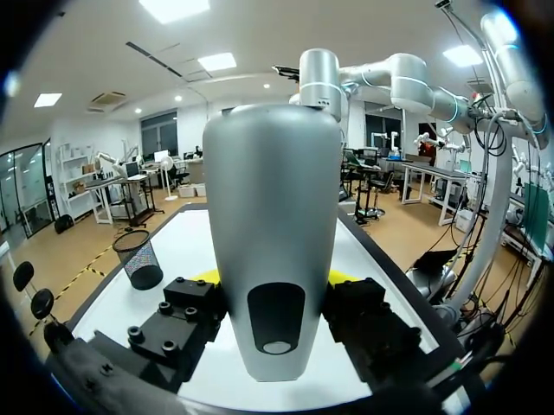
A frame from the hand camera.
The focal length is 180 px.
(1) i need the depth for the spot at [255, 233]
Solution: 0.065 metres
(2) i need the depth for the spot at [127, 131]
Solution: 4.321 metres
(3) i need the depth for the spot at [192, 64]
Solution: 2.294 metres
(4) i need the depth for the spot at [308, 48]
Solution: 2.168 metres
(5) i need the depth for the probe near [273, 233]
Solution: 0.065 metres
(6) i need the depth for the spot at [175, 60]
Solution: 1.965 metres
